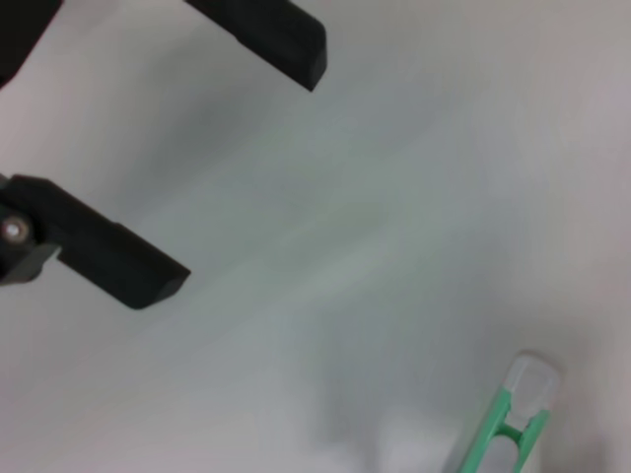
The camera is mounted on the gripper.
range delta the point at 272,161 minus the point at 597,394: 29 millimeters
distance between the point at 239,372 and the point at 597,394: 117 millimeters
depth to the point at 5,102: 242 millimeters
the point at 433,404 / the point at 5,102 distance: 202 millimeters
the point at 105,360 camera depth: 224 millimeters
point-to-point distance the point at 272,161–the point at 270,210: 18 millimeters
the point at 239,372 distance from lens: 212 millimeters
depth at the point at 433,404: 196 millimeters
